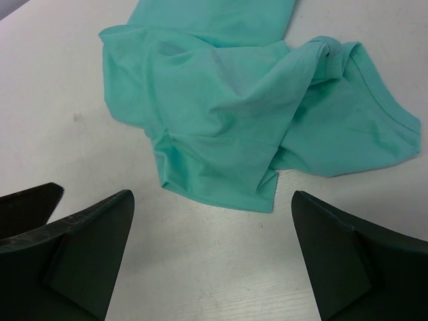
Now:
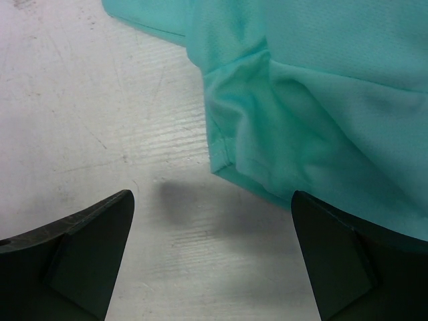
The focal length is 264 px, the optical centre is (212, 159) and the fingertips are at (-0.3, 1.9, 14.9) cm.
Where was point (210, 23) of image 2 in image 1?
[149, 118]
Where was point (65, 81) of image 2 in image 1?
[95, 151]
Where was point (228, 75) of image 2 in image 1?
[159, 140]
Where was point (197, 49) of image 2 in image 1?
[147, 129]
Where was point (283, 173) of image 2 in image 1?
[193, 182]
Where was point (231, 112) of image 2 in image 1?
[162, 155]
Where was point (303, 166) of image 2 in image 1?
[199, 177]
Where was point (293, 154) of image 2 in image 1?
[193, 172]
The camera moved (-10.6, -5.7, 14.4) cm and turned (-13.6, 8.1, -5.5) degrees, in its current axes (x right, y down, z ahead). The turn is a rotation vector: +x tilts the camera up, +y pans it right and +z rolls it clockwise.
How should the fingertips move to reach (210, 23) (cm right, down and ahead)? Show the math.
In image 1: (149, 118)
Lens distortion: small
Corrected for the turn = (149, 118) rotated by (13.6, -8.1, 5.5) degrees = (109, 38)
Parallax in x = 109 − 210 = -101 px
Pixels from centre = 109 − 212 = -103 px
Depth = (focal length × move right − pixels from centre × move ahead) ÷ parallax = (264 × (-10.6) − (-103) × 14.4) ÷ (-101) = (-2798.4 − (-1483.2)) ÷ (-101) = -1315.2 ÷ (-101) = 13.0 cm
Right of the camera = (x − centre x) × depth ÷ focal length = (210 − 212) × 13.0 ÷ 264 = -0.1 cm
Down from the camera = (y − centre y) × depth ÷ focal length = (23 − 159) × 13.0 ÷ 264 = -6.7 cm
Offset = (right, down, depth) − fingertips = (-0.1, -6.7, 13.0) − (-0.3, 1.9, 14.9) = (0.2, -8.6, -1.9) cm
Between the fingers? no
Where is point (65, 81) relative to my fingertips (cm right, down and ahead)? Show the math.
In image 1: (95, 151)
Lens distortion: small, but the parallax is too slight for a reliable depth
Depth ≈ 18.3 cm
Right of the camera = (x − centre x) × depth ÷ focal length = (65 − 212) × 18.3 ÷ 264 = -10.2 cm
Down from the camera = (y − centre y) × depth ÷ focal length = (81 − 159) × 18.3 ÷ 264 = -5.4 cm
Offset = (right, down, depth) − fingertips = (-10.2, -5.4, 18.3) − (-0.3, 1.9, 14.9) = (-9.9, -7.3, 3.4) cm
Between the fingers? no
